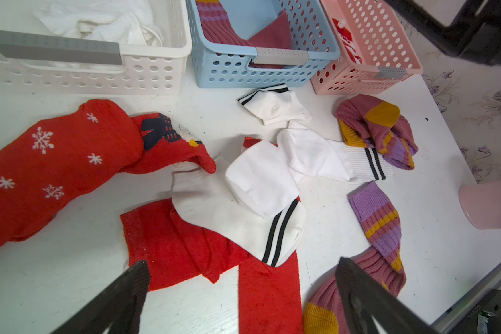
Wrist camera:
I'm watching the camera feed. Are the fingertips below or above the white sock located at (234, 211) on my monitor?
below

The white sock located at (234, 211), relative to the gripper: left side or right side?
left

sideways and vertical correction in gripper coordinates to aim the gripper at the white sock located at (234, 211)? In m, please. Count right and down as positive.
(-0.011, 0.065)

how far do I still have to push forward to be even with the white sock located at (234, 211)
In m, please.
0.115

